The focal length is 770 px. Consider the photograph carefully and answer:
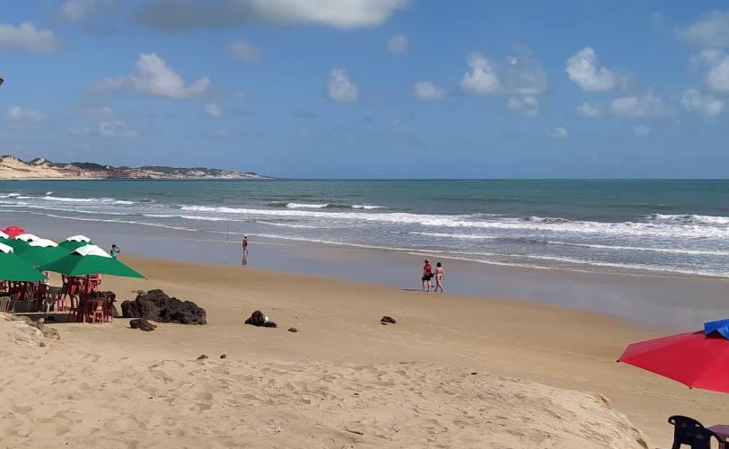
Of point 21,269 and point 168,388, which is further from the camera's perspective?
point 21,269

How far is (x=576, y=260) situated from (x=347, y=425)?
25681 millimetres

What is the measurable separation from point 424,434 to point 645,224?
151ft

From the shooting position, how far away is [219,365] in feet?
27.2

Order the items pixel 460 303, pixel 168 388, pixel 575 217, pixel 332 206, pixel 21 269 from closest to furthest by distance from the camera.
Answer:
pixel 168 388, pixel 21 269, pixel 460 303, pixel 575 217, pixel 332 206

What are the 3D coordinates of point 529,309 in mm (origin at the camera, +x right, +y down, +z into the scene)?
(4121, 2142, 19612)

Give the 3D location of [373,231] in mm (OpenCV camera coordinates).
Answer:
(508, 406, 44285)

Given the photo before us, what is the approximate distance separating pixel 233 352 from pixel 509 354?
519cm

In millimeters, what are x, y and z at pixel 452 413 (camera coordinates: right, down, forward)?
(772, 1657, 6749)

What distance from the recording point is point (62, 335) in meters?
13.3

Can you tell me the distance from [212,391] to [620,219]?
1994 inches

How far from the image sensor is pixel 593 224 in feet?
159

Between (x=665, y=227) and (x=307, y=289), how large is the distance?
30925 mm

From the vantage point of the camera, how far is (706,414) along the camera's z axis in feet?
35.7

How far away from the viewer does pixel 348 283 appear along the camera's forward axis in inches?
930

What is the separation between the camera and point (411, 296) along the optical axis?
21190 millimetres

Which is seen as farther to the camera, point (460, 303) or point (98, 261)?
point (460, 303)

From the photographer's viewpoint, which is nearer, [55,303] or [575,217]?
[55,303]

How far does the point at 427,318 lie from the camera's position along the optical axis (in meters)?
18.0

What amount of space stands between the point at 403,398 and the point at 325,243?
95.5 ft

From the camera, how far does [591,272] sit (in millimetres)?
26993

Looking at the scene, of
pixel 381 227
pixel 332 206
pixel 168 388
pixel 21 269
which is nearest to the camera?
pixel 168 388

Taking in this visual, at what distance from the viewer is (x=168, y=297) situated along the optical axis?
1614 centimetres
